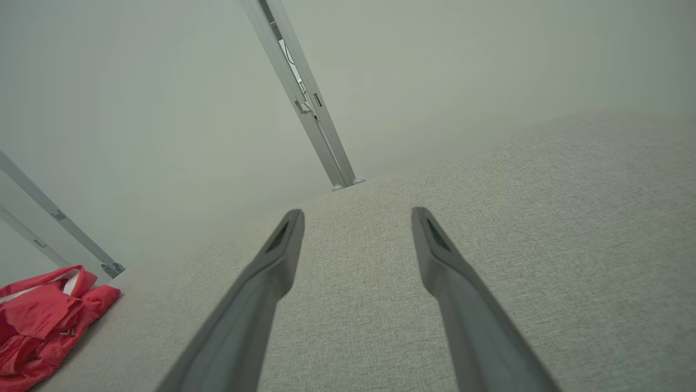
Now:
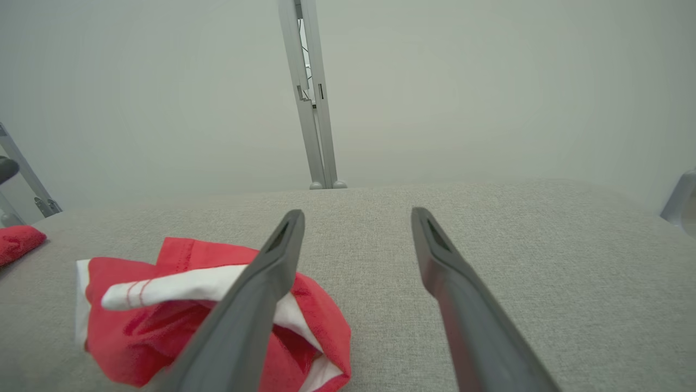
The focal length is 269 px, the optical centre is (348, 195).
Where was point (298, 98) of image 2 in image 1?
[299, 112]
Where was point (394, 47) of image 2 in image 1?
[373, 37]
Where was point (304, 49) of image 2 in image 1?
[290, 62]
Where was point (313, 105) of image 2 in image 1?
[314, 116]
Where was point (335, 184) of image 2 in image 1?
[354, 181]
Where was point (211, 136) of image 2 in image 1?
[233, 169]
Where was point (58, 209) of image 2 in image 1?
[122, 268]
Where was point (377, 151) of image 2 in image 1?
[386, 138]
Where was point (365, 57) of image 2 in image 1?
[349, 55]
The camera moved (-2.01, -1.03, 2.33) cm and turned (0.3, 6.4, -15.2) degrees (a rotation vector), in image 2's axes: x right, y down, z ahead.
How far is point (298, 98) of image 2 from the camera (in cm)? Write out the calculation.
Match in image 1: (299, 112)
Lens distortion: small
With the camera's turn undone = (299, 112) rotated by (-0.3, -6.4, 15.2) degrees = (292, 98)
Shift in x = 292 - 298 = -6 px, too small to triangulate
Depth: about 66.5 cm
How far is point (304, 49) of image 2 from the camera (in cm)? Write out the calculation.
Match in image 1: (290, 62)
Lens distortion: small
With the camera's turn undone = (290, 62) rotated by (-0.3, -6.4, 15.2) degrees = (296, 46)
Shift in x = 296 - 304 = -8 px, too small to triangulate
Depth: about 61.4 cm
